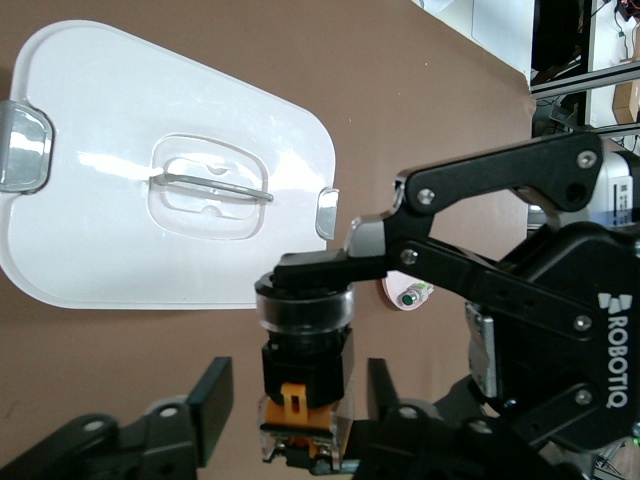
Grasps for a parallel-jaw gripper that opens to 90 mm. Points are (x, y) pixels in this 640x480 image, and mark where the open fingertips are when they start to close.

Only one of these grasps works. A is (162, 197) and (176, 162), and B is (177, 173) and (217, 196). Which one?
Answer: A

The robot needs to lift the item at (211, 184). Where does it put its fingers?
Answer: [[194, 200], [197, 169]]

